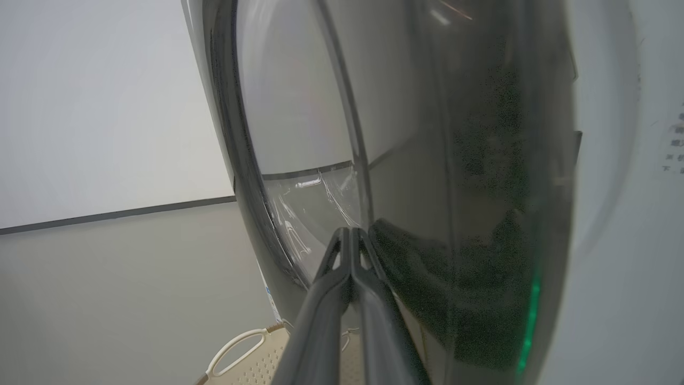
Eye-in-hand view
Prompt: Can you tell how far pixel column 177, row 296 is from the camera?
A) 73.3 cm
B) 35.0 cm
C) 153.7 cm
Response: A

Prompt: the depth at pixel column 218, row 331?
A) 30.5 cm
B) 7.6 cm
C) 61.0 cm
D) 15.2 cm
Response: C

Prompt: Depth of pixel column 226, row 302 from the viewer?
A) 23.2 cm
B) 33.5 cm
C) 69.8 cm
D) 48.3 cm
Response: C

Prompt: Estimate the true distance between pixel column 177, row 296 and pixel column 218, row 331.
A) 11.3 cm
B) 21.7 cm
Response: B

